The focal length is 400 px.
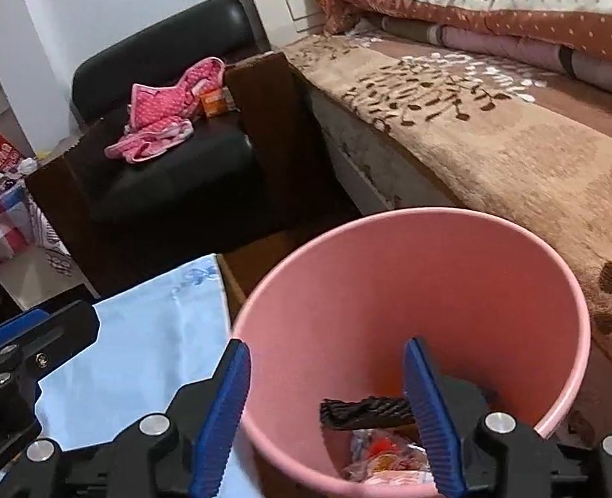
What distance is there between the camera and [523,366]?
0.275 meters

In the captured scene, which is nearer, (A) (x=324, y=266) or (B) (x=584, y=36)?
(A) (x=324, y=266)

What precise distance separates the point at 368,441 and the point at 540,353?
179 millimetres

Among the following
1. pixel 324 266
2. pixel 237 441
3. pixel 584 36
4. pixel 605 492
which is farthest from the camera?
pixel 584 36

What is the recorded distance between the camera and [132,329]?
359 millimetres

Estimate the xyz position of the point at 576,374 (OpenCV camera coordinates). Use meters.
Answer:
(0.131, 0.062, 0.158)

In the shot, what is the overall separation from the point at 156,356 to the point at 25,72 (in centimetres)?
178.4

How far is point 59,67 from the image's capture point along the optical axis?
1.451m

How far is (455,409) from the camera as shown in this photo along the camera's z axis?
0.271 ft

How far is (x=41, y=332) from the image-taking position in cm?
12.6

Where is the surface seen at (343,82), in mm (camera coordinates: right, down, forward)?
(77, -353, 802)

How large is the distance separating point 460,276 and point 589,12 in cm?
38.2

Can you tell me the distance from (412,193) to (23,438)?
55.7cm

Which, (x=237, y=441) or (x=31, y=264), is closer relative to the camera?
(x=237, y=441)

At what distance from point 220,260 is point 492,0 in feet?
2.049

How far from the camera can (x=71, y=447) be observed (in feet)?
0.885

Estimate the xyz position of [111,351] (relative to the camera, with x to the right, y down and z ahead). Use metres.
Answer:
(-0.187, 0.097, 0.345)

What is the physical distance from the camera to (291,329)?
0.998ft

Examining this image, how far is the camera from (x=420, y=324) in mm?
345

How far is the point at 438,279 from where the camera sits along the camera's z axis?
0.317 meters

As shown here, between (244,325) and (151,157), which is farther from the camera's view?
(151,157)

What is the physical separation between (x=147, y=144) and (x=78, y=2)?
2.988ft

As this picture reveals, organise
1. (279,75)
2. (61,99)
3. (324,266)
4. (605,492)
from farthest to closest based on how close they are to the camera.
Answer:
(61,99)
(279,75)
(324,266)
(605,492)
